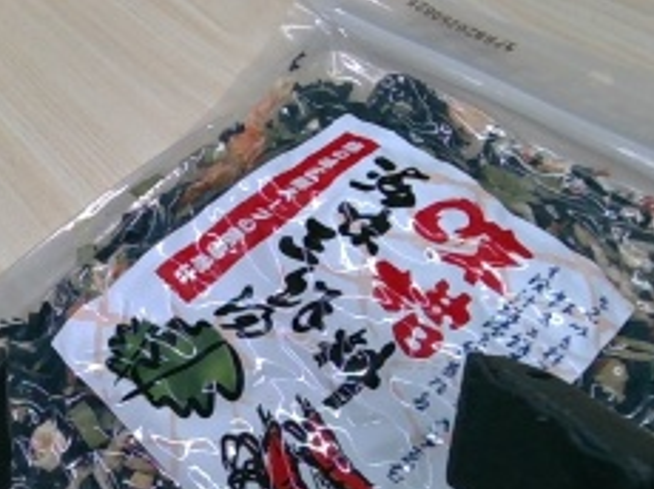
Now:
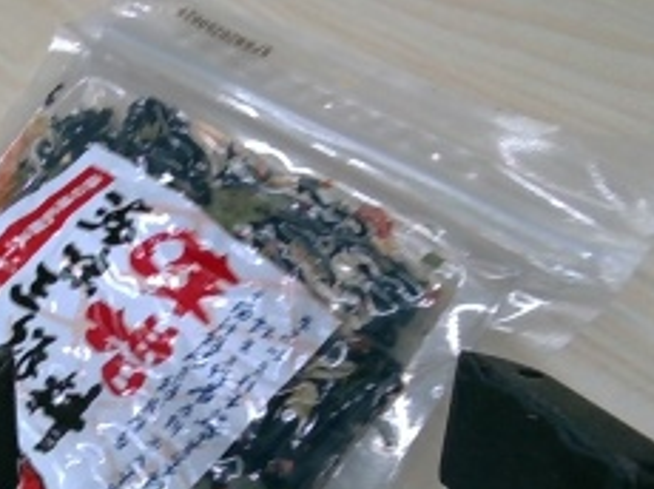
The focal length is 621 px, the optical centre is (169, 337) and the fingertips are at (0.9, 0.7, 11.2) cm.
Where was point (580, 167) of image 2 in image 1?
out of view
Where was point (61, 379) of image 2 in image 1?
[350, 334]
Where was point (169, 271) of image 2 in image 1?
[456, 238]
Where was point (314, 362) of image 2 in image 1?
[619, 342]
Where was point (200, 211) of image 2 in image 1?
[478, 185]
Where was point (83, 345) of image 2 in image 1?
[372, 302]
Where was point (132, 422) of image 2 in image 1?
[432, 384]
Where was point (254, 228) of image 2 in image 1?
[533, 208]
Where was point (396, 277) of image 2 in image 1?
out of view
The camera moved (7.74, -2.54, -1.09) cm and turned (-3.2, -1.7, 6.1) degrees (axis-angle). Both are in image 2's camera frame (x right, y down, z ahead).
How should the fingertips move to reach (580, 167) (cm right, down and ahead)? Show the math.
Match in image 1: out of view, so can't triangulate
Depth by eye ≈ 17.8 cm
Right of the camera = (x − centre x) × depth / focal length = (580 − 169) × 17.8 / 621 = 11.8 cm
Down from the camera = (y − centre y) × depth / focal length = (167 − 337) × 17.8 / 621 = -4.9 cm
Offset = (right, down, depth) − fingertips = (11.8, -4.9, 17.8) − (0.9, 0.7, 11.2) = (10.9, -5.6, 6.6) cm
Between the fingers? no
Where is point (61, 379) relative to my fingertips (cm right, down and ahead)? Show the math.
Match in image 1: (350, 334)
Lens distortion: small
Corrected for the turn = (350, 334) rotated by (3.2, 1.7, -6.1) degrees = (367, 279)
Parallax in x = 367 − 61 = 306 px
Pixels from centre = 367 − 169 = 198 px
Depth = (focal length × move right − pixels from centre × move ahead) / parallax = (621 × 7.74 − 198 × (-1.09)) / 306 = (4806.54 − (-215.82)) / 306 = 5022.36 / 306 = 16.4 cm
Right of the camera = (x − centre x) × depth / focal length = (61 − 169) × 16.4 / 621 = -2.9 cm
Down from the camera = (y − centre y) × depth / focal length = (379 − 337) × 16.4 / 621 = 1.1 cm
Offset = (right, down, depth) − fingertips = (-2.9, 1.1, 16.4) − (0.9, 0.7, 11.2) = (-3.8, 0.4, 5.2) cm
Between the fingers? no
